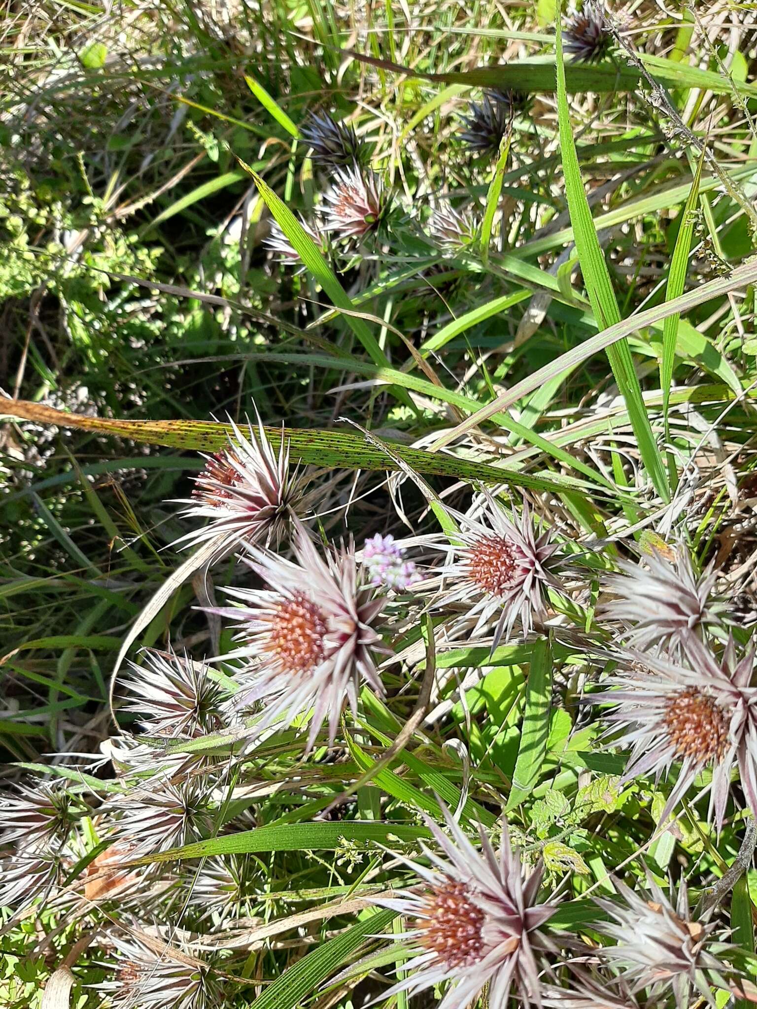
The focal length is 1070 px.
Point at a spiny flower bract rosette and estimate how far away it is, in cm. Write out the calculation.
Location: (305, 637)
Edge pixels: (305, 530), (307, 748)
Apparent span = √((307 - 305)² + (748 - 530)²) = 218 px
Real span ≈ 5.8 cm
Depth = focal length · real span / apparent span = 1070 · 5.8 / 218 = 28.5 cm
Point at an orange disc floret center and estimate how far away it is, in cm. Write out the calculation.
Location: (452, 925)
Edge pixels: (442, 884), (461, 965)
Apparent span = √((461 - 442)² + (965 - 884)²) = 83 px
Real span ≈ 2.2 cm
Depth = focal length · real span / apparent span = 1070 · 2.2 / 83 = 28.4 cm
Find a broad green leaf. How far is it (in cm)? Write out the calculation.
Location: (291, 838)
Edge pixels: (124, 863), (424, 829)
Apparent span = √((424 - 124)² + (863 - 829)²) = 302 px
Real span ≈ 9.4 cm
Depth = focal length · real span / apparent span = 1070 · 9.4 / 302 = 33.3 cm
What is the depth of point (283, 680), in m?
0.286
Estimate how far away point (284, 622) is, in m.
0.287
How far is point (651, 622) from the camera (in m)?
0.278
